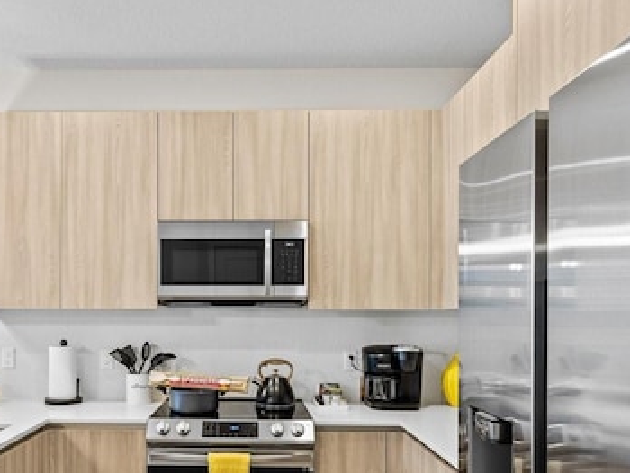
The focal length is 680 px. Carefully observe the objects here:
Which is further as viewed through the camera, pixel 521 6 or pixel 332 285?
pixel 332 285

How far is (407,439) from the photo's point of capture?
2.83 meters

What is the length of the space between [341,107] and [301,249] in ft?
2.92

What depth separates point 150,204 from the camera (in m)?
3.24

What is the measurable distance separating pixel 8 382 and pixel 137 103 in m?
1.66

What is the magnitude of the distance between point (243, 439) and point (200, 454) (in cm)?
20

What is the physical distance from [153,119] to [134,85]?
47cm

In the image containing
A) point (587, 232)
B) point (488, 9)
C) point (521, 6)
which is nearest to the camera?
point (587, 232)

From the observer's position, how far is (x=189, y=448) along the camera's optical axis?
280 centimetres

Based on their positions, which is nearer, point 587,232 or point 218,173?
point 587,232

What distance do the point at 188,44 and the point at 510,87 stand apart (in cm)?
193

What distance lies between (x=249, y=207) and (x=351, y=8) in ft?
3.21

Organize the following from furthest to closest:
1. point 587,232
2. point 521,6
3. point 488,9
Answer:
point 488,9
point 521,6
point 587,232

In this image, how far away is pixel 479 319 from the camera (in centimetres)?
151

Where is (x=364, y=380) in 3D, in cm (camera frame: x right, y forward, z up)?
(25, 344, -73)

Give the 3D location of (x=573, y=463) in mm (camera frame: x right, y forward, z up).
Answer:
(401, 1082, -357)

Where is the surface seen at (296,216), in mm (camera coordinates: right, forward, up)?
(-98, 3299, 90)

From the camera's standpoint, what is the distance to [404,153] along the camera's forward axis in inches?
133

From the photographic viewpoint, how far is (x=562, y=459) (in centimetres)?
112

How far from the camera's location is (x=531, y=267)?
126 centimetres

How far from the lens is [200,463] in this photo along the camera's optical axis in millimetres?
2794
